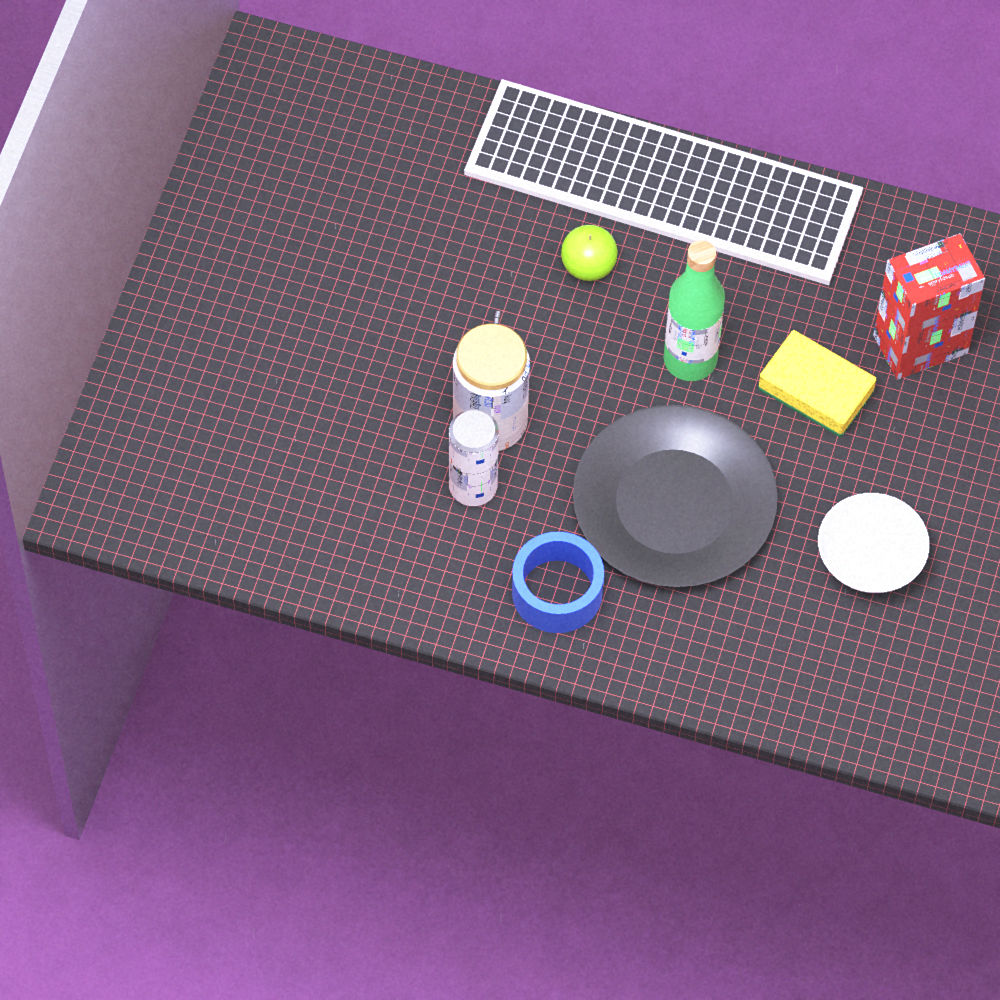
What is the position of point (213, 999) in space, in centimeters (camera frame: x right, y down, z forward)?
(-35.6, 62.0, 513.1)

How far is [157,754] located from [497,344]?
3.529ft

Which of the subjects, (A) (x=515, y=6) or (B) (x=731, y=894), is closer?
(B) (x=731, y=894)

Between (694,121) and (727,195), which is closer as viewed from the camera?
(727,195)

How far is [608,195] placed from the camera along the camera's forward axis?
4674 mm

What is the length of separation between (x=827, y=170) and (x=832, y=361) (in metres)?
0.269

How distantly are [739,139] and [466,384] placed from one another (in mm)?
1388

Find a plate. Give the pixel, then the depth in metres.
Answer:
(675, 495), 4.516 metres

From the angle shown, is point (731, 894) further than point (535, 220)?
Yes

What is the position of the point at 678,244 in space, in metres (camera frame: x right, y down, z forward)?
(0.201, -0.288, 4.666)

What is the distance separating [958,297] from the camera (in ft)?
14.668

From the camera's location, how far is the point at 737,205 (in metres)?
4.670

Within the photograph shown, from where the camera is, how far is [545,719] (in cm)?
530.9

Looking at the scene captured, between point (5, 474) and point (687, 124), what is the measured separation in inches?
65.50

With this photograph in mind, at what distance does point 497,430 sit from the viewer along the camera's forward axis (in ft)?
14.455

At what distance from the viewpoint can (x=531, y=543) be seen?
443.8cm

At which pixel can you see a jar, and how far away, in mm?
[493,378], 4410 mm

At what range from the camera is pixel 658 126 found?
4.721 m

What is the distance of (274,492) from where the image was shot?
451.7 centimetres
